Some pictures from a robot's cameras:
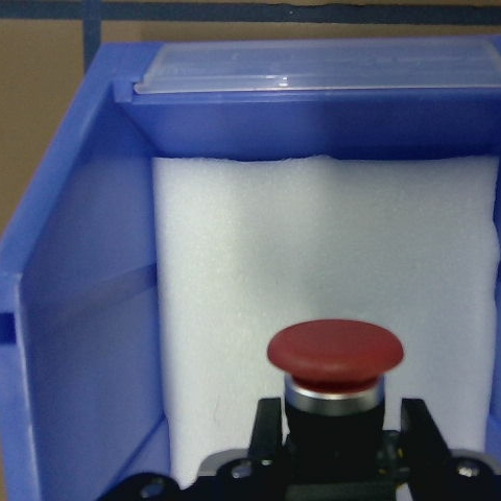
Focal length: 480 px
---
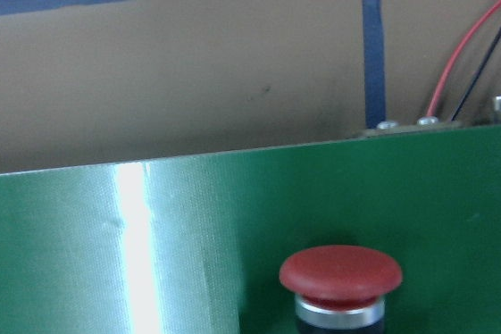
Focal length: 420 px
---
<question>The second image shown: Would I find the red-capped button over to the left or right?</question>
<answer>Right.</answer>
